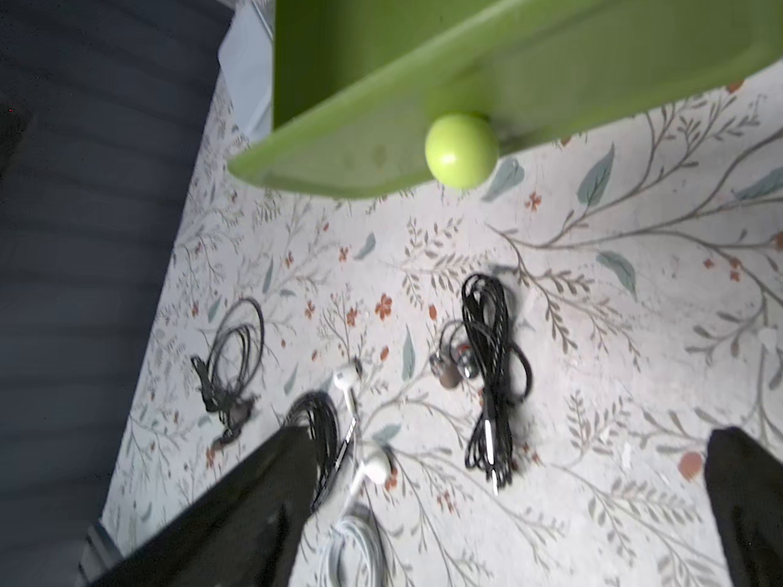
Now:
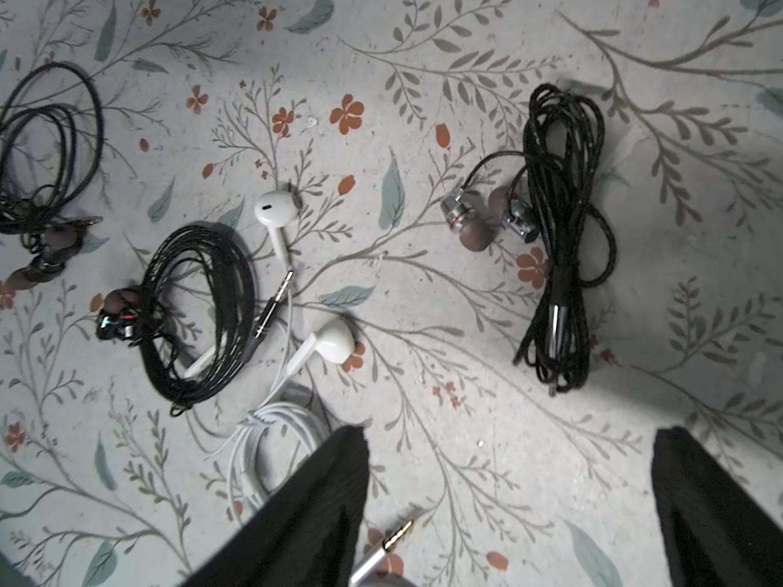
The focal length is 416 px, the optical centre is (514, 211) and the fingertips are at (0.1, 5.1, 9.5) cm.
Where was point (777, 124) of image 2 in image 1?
[610, 274]
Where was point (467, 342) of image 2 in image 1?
[454, 458]
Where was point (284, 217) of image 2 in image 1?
[351, 381]
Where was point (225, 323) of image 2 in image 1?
[319, 460]
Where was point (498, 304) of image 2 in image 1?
[469, 427]
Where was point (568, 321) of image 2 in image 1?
[497, 432]
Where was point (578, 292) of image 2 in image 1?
[503, 410]
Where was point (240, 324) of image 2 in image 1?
[327, 460]
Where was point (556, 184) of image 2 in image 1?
[485, 336]
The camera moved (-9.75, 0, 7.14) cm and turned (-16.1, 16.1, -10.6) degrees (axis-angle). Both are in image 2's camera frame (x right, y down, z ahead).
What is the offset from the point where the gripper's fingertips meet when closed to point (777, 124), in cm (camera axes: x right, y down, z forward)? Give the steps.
In image 1: (610, 274)
Lens distortion: small
With the camera's turn undone = (610, 274) rotated by (16.1, -16.1, 10.6) degrees = (489, 162)
Shift in x = 489 − 777 = -288 px
Pixels from centre = 489 − 514 = -25 px
Depth = (focal length × move right − pixels from centre × move ahead) / shift = (416 × (-9.75) − (-25) × 7.14) / (-288) = (-4056 − (-178.5)) / (-288) = -3877.5 / (-288) = 13.5 cm
Right of the camera ≈ 8.6 cm
Down from the camera ≈ -2.6 cm
From the fingertips = (right, down, depth) − fingertips = (8.6, -2.6, 13.5) − (0.1, 5.1, 9.5) = (8.5, -7.7, 4.0) cm
If I closed now, would that point be between the fingertips? no
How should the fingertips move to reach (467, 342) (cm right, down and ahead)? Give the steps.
In image 1: (454, 458)
Lens distortion: small
With the camera's turn undone = (454, 458) rotated by (16.1, -16.1, 10.6) degrees = (306, 309)
Shift in x = 306 − 467 = -161 px
Pixels from centre = 306 − 514 = -208 px
Depth = (focal length × move right − pixels from centre × move ahead) / shift = (416 × (-9.75) − (-208) × 7.14) / (-161) = (-4056 − (-1485.12)) / (-161) = -2570.88 / (-161) = 16.0 cm
Right of the camera ≈ -1.8 cm
Down from the camera ≈ 4.7 cm
From the fingertips = (right, down, depth) − fingertips = (-1.8, 4.7, 16.0) − (0.1, 5.1, 9.5) = (-1.9, -0.4, 6.5) cm
If I closed now, would that point be between the fingertips? no
